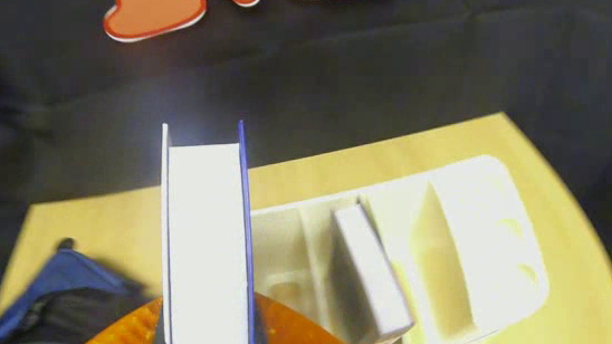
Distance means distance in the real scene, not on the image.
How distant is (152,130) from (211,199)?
426 millimetres

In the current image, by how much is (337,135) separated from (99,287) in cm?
48.1

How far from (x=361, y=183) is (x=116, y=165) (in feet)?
1.47

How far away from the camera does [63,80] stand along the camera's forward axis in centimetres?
38.6

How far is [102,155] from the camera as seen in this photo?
0.54 metres

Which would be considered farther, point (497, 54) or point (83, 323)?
point (497, 54)

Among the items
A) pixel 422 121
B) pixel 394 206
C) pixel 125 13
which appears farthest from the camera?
pixel 422 121

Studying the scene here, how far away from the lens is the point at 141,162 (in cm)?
58.5

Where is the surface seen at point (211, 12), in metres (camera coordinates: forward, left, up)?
(0.368, 0.099, 0.209)

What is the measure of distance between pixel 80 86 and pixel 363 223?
1.350 ft

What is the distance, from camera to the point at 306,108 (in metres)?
0.56

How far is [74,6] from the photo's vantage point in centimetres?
30.2

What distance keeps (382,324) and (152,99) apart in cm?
43.4

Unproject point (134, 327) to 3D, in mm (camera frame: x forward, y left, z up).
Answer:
(118, 62, -72)

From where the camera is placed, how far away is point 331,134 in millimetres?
638

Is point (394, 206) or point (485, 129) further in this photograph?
point (485, 129)

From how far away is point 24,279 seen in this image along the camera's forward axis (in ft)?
1.81

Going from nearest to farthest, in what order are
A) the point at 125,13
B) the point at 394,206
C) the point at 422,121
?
the point at 125,13
the point at 394,206
the point at 422,121

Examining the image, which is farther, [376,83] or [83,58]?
[376,83]

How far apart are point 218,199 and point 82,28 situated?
0.35m

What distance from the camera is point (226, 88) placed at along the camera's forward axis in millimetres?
485

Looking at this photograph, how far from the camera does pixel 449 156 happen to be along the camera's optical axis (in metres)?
0.69

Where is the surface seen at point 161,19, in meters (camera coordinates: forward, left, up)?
(0.355, 0.157, 0.201)
